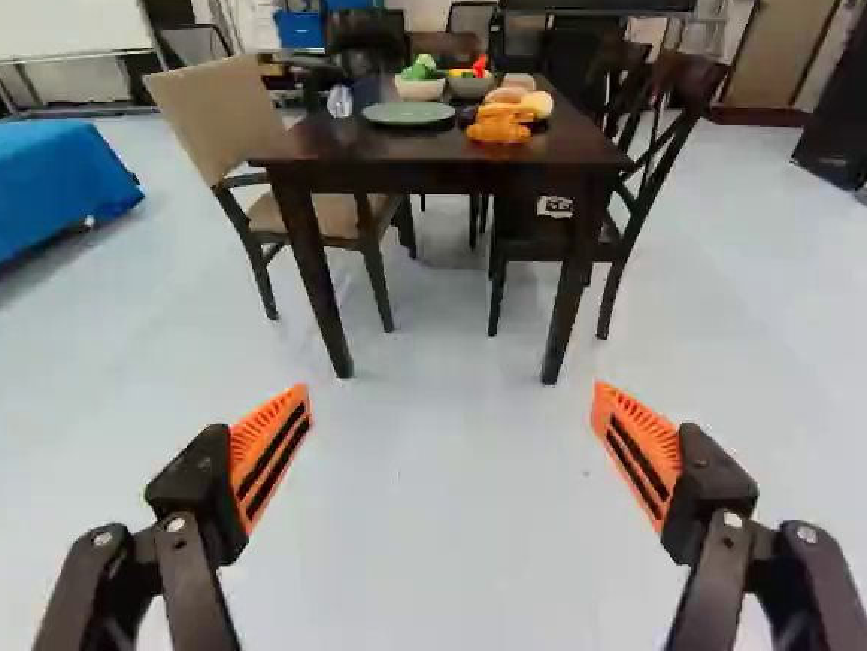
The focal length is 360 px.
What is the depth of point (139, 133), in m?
3.49
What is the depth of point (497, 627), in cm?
71.4
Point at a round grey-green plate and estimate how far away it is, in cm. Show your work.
Pixel: (396, 112)
Edge pixels: (363, 114), (454, 114)
Size in the image = 454 - 363 = 91 px
Actual size ≈ 23.7 cm
Depth = focal length · actual size / size in the image = 360 · 23.7 / 91 = 93.8 cm
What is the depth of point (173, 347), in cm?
129.0
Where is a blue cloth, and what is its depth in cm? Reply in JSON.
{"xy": [73, 184], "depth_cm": 179.6}
